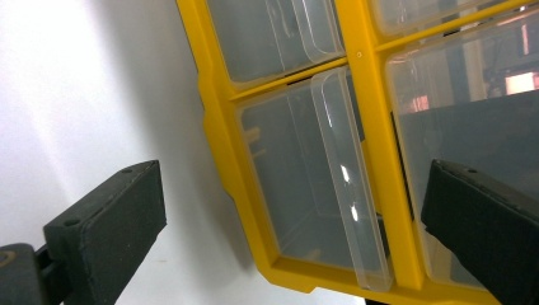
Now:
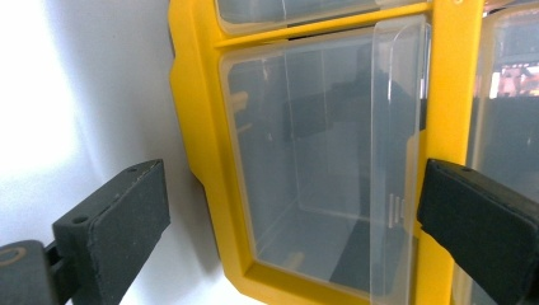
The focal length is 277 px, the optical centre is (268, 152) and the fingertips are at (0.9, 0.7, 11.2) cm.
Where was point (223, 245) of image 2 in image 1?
[253, 246]
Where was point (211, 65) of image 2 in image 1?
[228, 112]
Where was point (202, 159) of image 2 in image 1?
[230, 179]
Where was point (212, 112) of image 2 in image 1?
[232, 144]
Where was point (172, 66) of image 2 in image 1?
[203, 117]
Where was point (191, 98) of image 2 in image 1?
[217, 136]
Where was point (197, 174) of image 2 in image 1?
[228, 191]
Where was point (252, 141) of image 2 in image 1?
[267, 162]
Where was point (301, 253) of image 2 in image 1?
[319, 250]
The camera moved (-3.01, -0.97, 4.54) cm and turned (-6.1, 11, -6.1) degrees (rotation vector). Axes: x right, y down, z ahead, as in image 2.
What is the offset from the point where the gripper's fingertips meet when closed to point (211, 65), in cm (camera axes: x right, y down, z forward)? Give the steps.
Match in image 1: (228, 112)
Lens distortion: small
Without the rotation = (228, 112) rotated by (6.1, -11, 6.1) degrees = (176, 71)
Parallax in x = 176 - 211 = -35 px
Pixels from centre = 176 - 268 = -92 px
Depth = (focal length * move right - pixels from centre * move ahead) / parallax = (277 * (-3.01) - (-92) * 4.54) / (-35) = (-833.77 - (-417.68)) / (-35) = -416.09 / (-35) = 11.9 cm
Right of the camera = (x - centre x) * depth / focal length = (211 - 268) * 11.9 / 277 = -2.4 cm
Down from the camera = (y - centre y) * depth / focal length = (65 - 152) * 11.9 / 277 = -3.7 cm
Offset = (right, down, depth) - fingertips = (-2.4, -3.7, 11.9) - (0.9, 0.7, 11.2) = (-3.3, -4.4, 0.7) cm
Is that point where the fingertips would close? no
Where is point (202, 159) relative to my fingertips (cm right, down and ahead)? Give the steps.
Match in image 1: (230, 179)
Lens distortion: small
Without the rotation = (230, 179) rotated by (6.1, -11, 6.1) degrees = (173, 143)
Parallax in x = 173 - 202 = -29 px
Pixels from centre = 173 - 268 = -95 px
Depth = (focal length * move right - pixels from centre * move ahead) / parallax = (277 * (-3.01) - (-95) * 4.54) / (-29) = (-833.77 - (-431.3)) / (-29) = -402.47 / (-29) = 13.9 cm
Right of the camera = (x - centre x) * depth / focal length = (202 - 268) * 13.9 / 277 = -3.3 cm
Down from the camera = (y - centre y) * depth / focal length = (159 - 152) * 13.9 / 277 = 0.4 cm
Offset = (right, down, depth) - fingertips = (-3.3, 0.4, 13.9) - (0.9, 0.7, 11.2) = (-4.2, -0.3, 2.7) cm
Is that point where the fingertips would close? no
